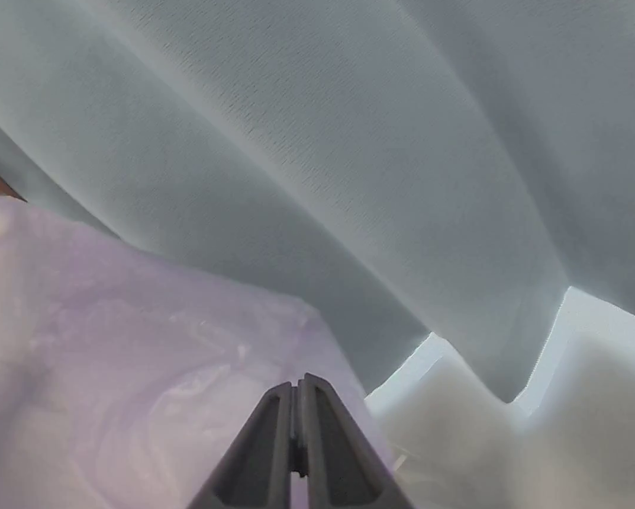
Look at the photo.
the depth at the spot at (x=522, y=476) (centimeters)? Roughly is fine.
Approximately 22 centimeters.
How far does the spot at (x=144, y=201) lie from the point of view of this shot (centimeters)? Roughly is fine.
Approximately 25 centimeters.
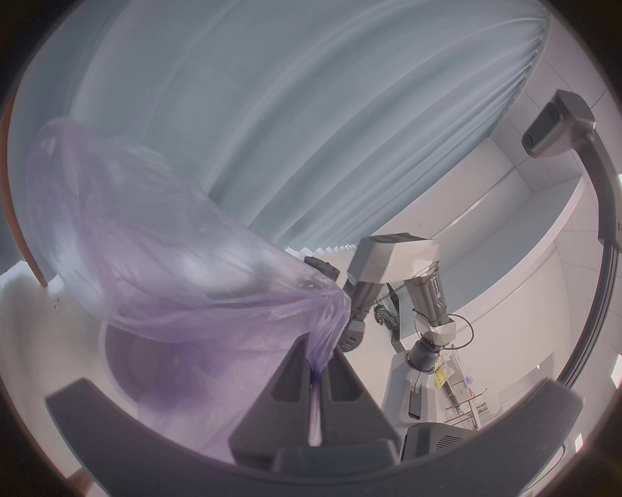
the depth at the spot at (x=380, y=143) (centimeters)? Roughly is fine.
Approximately 44 centimeters.
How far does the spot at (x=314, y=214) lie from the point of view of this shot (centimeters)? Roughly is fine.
Approximately 75 centimeters.
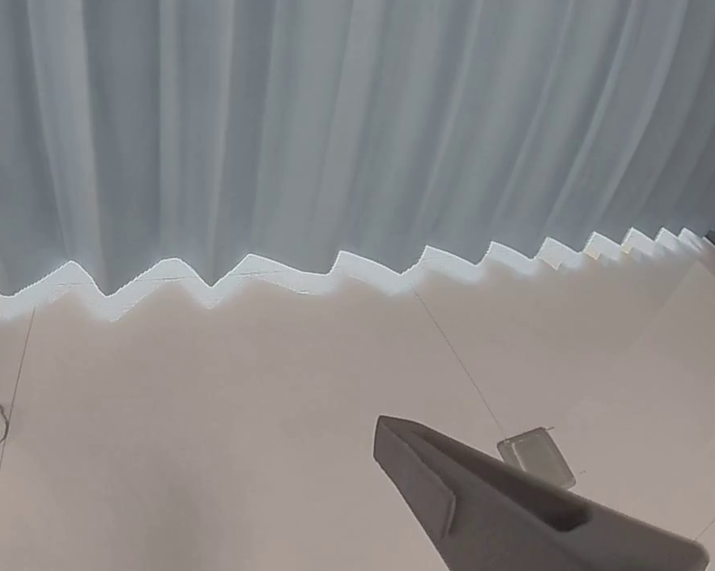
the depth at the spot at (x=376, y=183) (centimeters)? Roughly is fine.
Approximately 77 centimeters.
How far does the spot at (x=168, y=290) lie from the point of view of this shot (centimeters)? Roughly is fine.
Approximately 75 centimeters.
